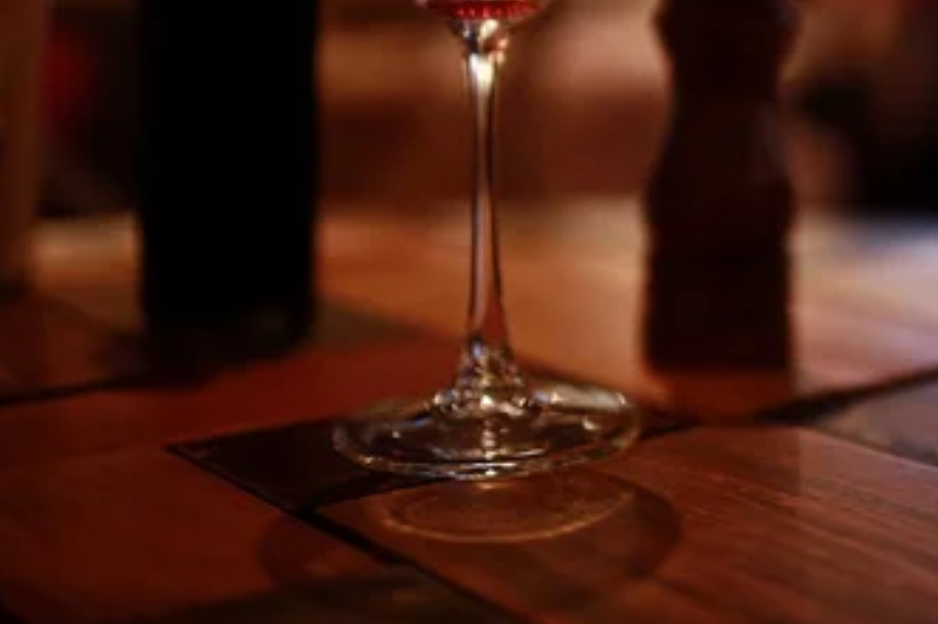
1. depth from camera for the wine glass stem at (484,241)
Use m.
About 0.654 m.
2. What's the depth of the wooden pepper mill at (724,131) in this frame? Use m.
About 0.716 m.
3. What is the maximum extent of the wine glass stem at (484,241)? Use m.
About 0.086 m.
4. What is the Euclidean distance between the wooden pepper mill at (724,131) and the wine glass stem at (484,241)? Use m.
About 0.090 m.
